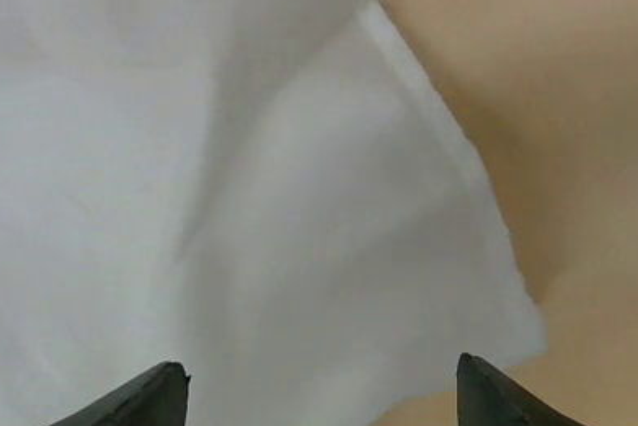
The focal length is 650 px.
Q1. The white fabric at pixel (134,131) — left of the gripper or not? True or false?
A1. true

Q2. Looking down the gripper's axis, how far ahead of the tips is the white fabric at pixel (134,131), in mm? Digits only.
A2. 97

